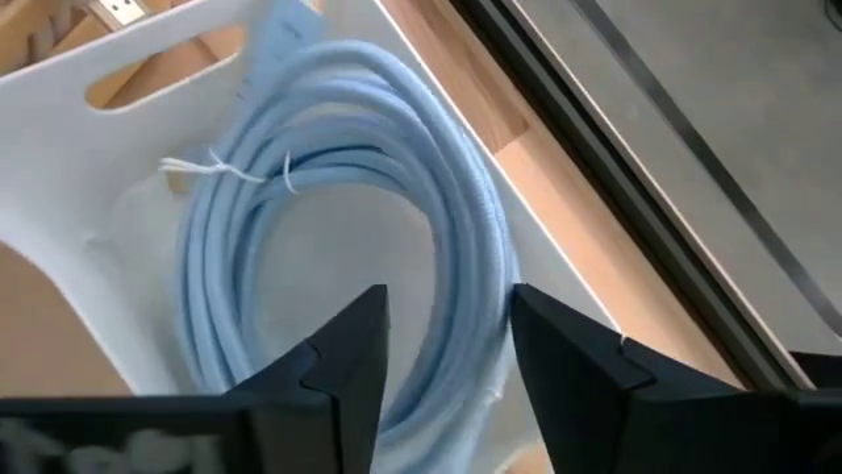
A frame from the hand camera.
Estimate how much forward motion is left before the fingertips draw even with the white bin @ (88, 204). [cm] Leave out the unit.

7.1

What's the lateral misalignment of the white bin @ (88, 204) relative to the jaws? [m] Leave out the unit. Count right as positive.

-0.146

